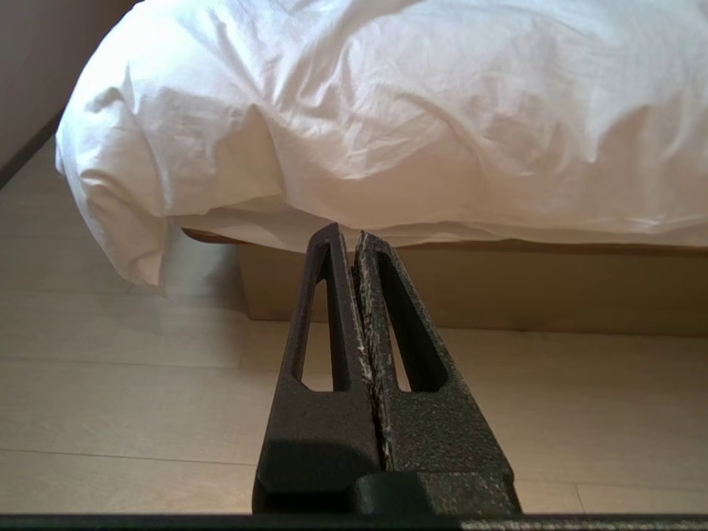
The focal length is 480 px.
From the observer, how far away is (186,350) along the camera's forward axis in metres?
0.992

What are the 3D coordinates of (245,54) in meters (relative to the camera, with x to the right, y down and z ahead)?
(-0.144, -0.276, 0.624)

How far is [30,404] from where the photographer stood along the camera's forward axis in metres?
0.888

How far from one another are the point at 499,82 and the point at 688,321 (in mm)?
733

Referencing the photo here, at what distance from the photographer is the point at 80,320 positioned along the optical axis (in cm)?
103.7

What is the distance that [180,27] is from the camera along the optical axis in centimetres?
65.2

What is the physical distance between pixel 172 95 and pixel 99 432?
629 millimetres

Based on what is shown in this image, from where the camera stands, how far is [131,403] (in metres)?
0.905

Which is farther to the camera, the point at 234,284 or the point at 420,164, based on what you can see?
the point at 234,284

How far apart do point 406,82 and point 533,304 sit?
1.915 ft

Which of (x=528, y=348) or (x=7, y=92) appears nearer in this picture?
(x=528, y=348)

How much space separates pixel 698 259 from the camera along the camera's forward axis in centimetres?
88.3

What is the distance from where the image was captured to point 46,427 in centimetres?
85.7

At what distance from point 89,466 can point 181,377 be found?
21.9cm

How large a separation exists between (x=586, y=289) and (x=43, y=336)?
44.67 inches

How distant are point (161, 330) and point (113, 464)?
0.298 metres

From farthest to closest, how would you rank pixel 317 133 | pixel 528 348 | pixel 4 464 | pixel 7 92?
pixel 7 92, pixel 528 348, pixel 4 464, pixel 317 133

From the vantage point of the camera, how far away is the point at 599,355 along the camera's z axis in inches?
40.57

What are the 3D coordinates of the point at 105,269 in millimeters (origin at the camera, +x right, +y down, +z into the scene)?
(-619, 10, 1155)

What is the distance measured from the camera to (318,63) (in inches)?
24.35

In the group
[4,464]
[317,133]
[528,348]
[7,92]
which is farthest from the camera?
[7,92]

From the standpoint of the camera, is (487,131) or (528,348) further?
(528,348)

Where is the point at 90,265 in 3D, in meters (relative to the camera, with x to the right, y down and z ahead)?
(-0.663, 0.001, 1.162)
